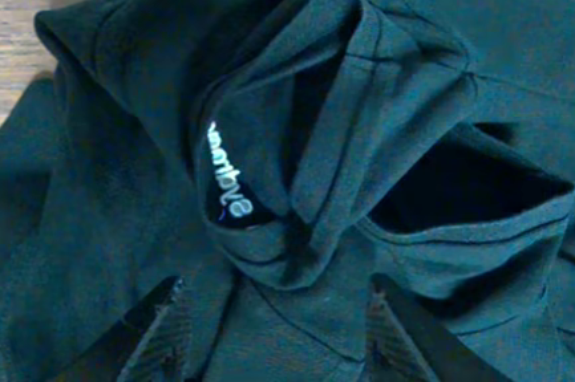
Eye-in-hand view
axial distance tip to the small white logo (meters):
0.067
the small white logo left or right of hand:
left
